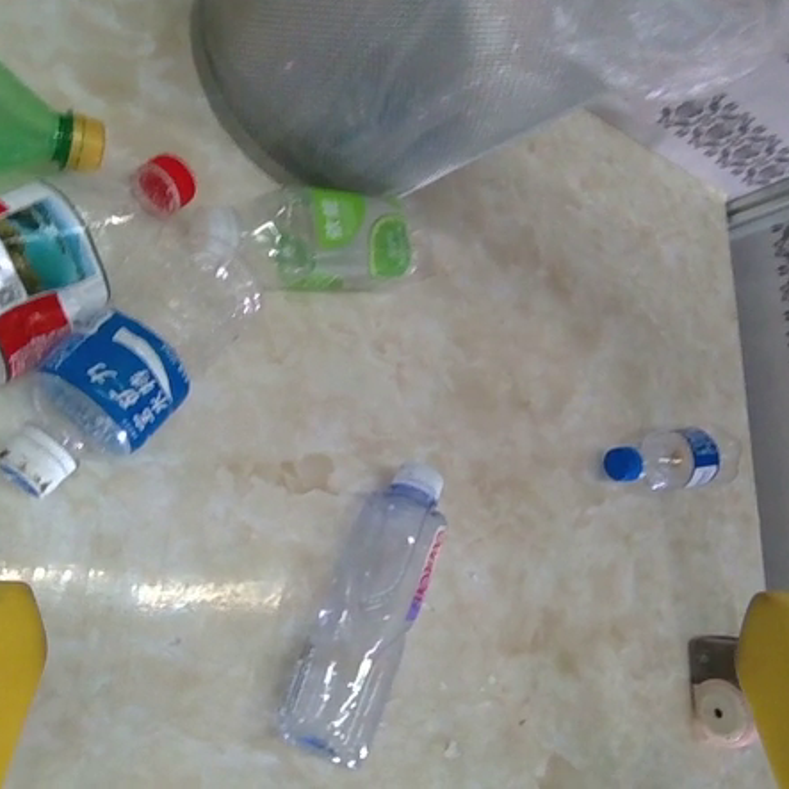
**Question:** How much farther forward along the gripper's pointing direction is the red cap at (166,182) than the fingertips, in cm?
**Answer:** Something like 33.4 cm.

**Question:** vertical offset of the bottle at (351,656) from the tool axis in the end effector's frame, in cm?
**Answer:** In the gripper's own frame, the vertical correction needed to align with the bottle at (351,656) is 26.0 cm down.

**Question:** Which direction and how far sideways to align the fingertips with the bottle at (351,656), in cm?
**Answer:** 2.2 cm left to line up with the bottle at (351,656).

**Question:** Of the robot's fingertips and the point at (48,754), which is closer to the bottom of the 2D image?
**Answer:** The point at (48,754) is closer to the bottom edge than the robot's fingertips.

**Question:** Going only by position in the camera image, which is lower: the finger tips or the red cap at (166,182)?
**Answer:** The finger tips are lower in the camera image.

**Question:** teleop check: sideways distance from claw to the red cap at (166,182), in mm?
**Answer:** Something like 128 mm left.

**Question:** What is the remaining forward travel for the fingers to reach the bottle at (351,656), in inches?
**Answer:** 8.8 in forward.

